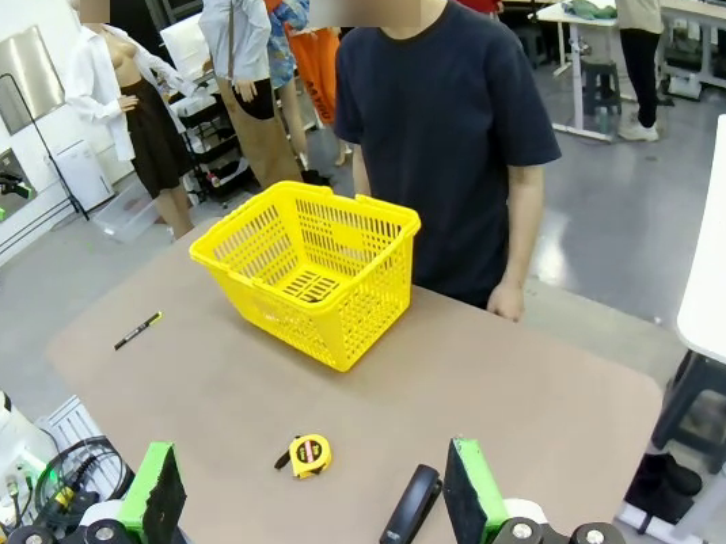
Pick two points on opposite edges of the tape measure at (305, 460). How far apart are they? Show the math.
Actual span ≈ 6.9 cm
Edge pixels: (294, 474), (324, 437)
Span in pixels = √((324 - 294)² + (474 - 437)²) = 48 px
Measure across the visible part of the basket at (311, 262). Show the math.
Actual span ≈ 37.1 cm
Edge pixels: (232, 212), (405, 308)
Span in pixels = √((405 - 232)² + (308 - 212)²) = 198 px
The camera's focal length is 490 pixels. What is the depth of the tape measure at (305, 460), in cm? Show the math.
Distance from the camera = focal length × actual span / span in pixels = 490 × 6.9 / 48 = 70.4 cm
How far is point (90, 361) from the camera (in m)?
1.019
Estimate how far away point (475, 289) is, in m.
1.024
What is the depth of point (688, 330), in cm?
66.5
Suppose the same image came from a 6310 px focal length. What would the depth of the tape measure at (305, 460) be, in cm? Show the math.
Distance from the camera = focal length × actual span / span in pixels = 6310 × 6.9 / 48 = 907.1 cm
